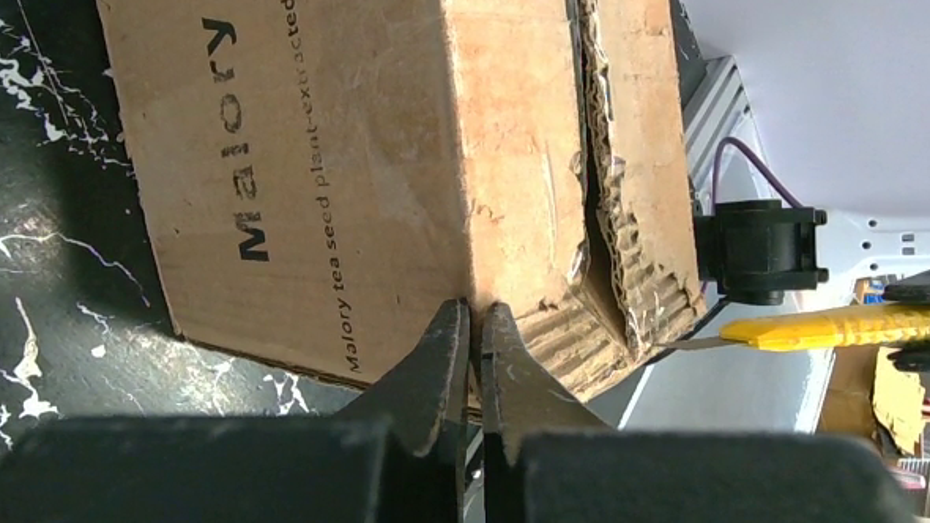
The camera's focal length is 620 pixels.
[request] If the camera had to dodge the yellow utility knife @ <880, 323>, which way should it dodge, right or left?
[reply] Left.
[request] If the yellow utility knife @ <880, 323> were pushed a little toward the left edge of the frame, would it get farther from the centre?
[reply] No.
